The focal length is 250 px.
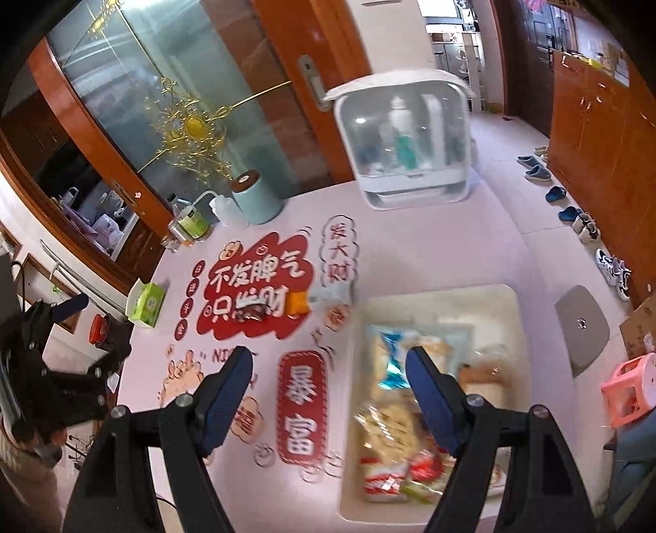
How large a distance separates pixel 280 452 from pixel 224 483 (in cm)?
15.3

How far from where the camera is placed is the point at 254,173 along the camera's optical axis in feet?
1.997

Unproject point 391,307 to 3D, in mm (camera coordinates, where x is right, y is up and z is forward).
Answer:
(93, -38, 362)

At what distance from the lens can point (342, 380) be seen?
1.279 feet

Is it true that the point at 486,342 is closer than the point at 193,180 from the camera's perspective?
Yes

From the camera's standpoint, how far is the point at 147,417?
61 millimetres

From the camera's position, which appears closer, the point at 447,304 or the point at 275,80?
the point at 447,304

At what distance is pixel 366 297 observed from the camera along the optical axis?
0.459 m

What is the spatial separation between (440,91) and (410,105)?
70mm

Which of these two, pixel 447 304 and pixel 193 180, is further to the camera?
pixel 193 180

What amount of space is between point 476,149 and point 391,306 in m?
2.099

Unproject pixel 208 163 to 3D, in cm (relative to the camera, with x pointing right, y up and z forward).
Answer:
(-36.6, 36.1, 64.1)

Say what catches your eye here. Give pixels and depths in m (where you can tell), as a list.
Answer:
- dark brown packet (253, 314): 0.507 m
- grey seat (580, 328)
- orange packet (298, 306): 0.492 m
- pink stool (631, 386)
- green tissue box (147, 304): 0.616 m
- green-labelled bottle (188, 222): 0.692 m

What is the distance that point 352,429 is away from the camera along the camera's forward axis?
27.8 cm

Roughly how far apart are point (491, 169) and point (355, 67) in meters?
1.641

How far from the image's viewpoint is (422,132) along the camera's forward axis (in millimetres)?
398

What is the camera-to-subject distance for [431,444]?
0.263m

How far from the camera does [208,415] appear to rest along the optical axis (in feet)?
0.220
